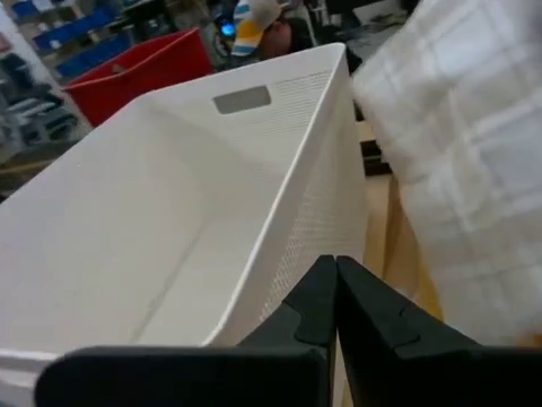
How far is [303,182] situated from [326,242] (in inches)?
2.79

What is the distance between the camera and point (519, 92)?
19.0cm

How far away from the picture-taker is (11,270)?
0.338 m

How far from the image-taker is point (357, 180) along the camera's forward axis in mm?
409

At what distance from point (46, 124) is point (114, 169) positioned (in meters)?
3.634

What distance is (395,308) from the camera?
0.069 metres

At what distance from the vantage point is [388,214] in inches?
19.07

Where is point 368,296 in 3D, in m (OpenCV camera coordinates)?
(0.021, 0.020, 0.075)

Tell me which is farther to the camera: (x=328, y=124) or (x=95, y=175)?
(x=95, y=175)

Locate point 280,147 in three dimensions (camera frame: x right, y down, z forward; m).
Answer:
(0.014, -0.076, 0.502)

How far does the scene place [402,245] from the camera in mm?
433

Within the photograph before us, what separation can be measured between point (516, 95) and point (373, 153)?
39.4 centimetres

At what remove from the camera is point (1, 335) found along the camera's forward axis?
31.9 centimetres

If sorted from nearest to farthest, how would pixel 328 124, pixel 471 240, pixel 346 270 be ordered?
pixel 346 270, pixel 471 240, pixel 328 124

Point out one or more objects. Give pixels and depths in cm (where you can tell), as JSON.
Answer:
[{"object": "towel", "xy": [503, 192]}, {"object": "white basket", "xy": [165, 227], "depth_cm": 52.1}]

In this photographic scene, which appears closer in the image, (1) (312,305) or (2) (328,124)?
(1) (312,305)

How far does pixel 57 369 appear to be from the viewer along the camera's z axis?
37mm

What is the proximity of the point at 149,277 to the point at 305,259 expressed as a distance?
303mm
